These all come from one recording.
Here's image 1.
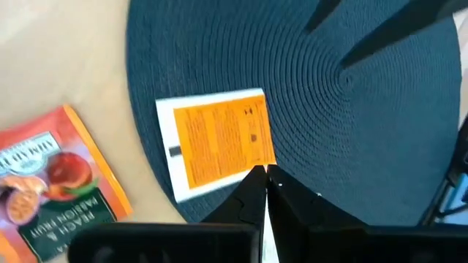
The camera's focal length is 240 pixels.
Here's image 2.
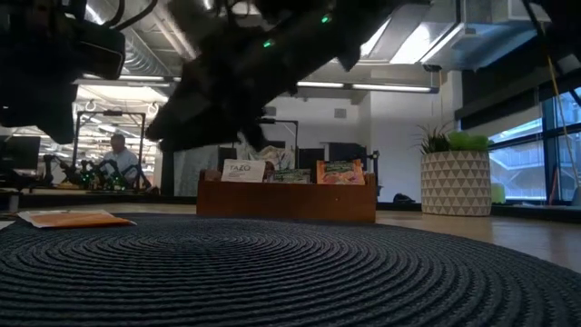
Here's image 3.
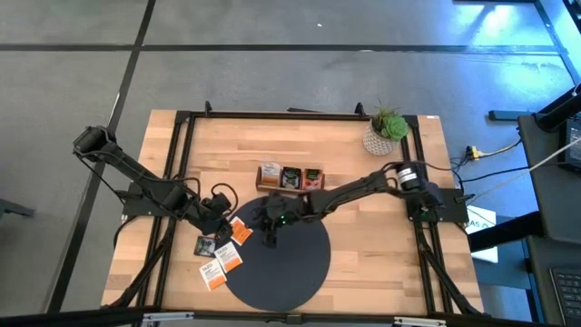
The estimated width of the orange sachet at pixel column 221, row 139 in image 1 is 86 mm.
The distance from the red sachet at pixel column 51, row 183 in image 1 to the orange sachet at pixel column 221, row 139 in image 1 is 109 mm.
